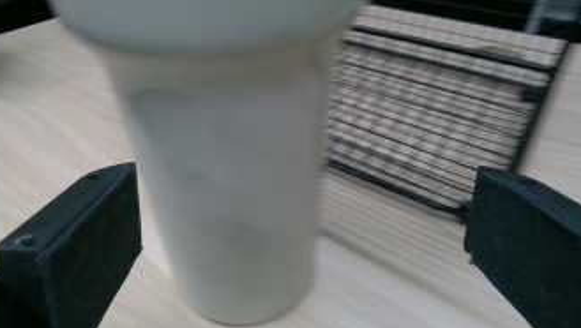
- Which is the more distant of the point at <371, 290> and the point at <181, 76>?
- The point at <371, 290>.
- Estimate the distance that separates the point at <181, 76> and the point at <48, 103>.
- 32 centimeters.
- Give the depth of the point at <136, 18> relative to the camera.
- 9 centimeters.
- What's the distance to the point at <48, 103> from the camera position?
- 35 centimeters.
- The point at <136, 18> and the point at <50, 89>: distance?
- 34 centimeters.
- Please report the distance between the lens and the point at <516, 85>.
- 37 centimeters.
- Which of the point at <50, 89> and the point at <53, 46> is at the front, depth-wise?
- The point at <50, 89>.
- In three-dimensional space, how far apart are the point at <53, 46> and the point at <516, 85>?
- 52 centimeters.
